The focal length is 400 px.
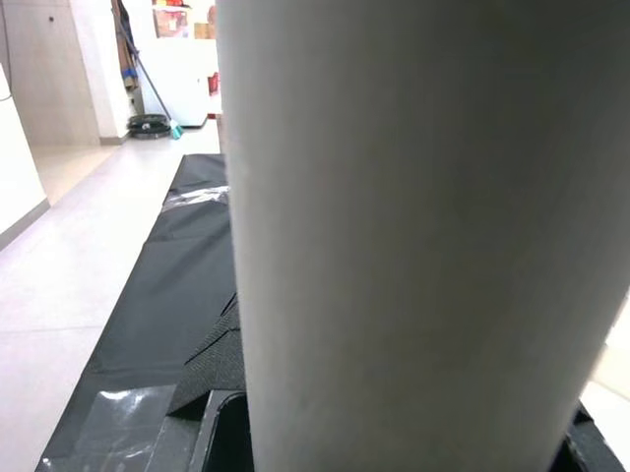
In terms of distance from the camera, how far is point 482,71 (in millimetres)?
37

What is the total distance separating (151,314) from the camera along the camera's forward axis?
36.5 cm

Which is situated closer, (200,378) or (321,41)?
(321,41)

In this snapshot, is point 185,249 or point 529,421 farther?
point 185,249

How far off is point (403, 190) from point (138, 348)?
340mm

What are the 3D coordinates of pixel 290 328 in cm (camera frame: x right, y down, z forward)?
(-0.4, 1.3, 5.3)

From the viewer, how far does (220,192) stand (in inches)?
23.98

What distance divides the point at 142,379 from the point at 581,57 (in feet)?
1.08

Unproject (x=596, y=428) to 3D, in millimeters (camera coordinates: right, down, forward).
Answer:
(44, 31, 64)

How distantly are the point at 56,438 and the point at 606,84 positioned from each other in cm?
32.6

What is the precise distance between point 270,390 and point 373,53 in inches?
1.89

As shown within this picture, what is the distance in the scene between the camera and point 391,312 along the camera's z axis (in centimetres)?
4.8

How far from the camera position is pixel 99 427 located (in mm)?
263

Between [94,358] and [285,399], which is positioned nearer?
[285,399]

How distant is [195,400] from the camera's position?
0.07m

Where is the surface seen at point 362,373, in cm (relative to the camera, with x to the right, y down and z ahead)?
(0.6, 1.9, 5.2)

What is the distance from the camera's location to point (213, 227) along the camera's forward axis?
0.51 meters

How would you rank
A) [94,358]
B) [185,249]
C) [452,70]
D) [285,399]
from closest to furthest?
[452,70], [285,399], [94,358], [185,249]

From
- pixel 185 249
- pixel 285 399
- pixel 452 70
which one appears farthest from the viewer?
pixel 185 249

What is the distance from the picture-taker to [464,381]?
5.1cm

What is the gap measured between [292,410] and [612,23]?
59mm

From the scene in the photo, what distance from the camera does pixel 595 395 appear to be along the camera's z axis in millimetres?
302
